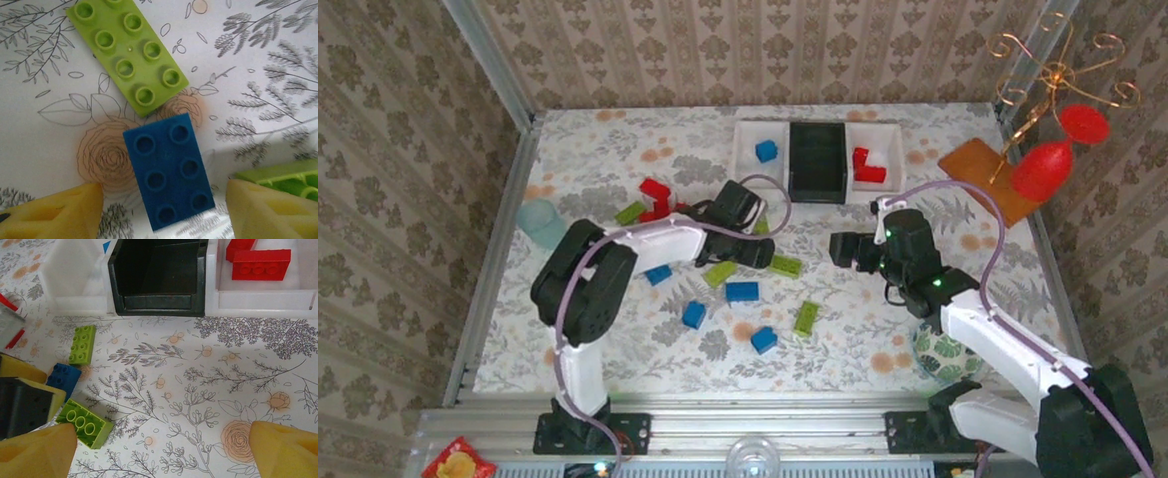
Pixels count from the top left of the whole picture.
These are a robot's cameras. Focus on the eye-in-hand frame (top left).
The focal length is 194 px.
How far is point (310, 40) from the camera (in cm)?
12.4
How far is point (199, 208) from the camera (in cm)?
8.8
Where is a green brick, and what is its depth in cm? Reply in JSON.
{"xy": [128, 52], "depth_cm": 9.5}
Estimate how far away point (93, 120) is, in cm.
10.2
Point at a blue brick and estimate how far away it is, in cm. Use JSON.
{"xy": [168, 172], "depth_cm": 8.6}
